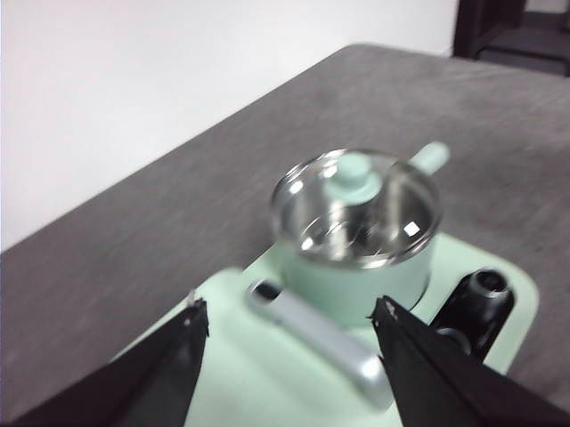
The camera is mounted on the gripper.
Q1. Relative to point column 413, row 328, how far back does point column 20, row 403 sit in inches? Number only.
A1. 12.7

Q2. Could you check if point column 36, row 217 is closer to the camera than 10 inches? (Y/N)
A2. N

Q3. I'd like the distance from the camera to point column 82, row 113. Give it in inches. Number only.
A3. 24.4

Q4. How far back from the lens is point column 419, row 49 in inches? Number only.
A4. 52.0

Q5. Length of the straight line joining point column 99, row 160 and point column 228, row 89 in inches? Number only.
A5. 11.3

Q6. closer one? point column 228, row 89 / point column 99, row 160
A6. point column 99, row 160

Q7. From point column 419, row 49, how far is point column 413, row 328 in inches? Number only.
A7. 55.1

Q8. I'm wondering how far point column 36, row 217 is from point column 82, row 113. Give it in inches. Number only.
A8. 6.9

